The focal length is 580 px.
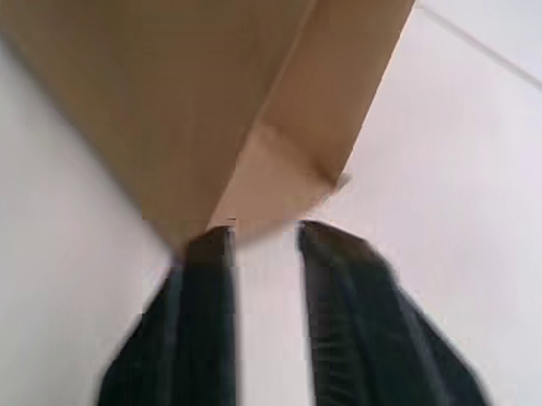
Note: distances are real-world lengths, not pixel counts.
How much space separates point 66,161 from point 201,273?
185 mm

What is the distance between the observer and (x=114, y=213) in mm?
226

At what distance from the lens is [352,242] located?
86 mm

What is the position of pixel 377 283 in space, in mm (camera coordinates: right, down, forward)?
(13, 10, 75)

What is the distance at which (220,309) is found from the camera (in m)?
0.070

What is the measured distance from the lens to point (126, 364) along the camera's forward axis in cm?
6.6

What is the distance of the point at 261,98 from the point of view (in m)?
0.175

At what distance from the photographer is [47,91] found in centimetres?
27.1

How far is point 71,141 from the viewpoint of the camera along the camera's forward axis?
0.822 feet

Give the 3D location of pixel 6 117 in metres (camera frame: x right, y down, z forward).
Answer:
(-0.122, -0.039, 0.257)

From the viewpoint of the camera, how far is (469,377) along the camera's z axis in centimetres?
6.7

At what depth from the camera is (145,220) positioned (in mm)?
224

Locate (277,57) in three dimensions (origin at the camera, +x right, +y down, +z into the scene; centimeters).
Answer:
(0.2, -4.3, 17.1)
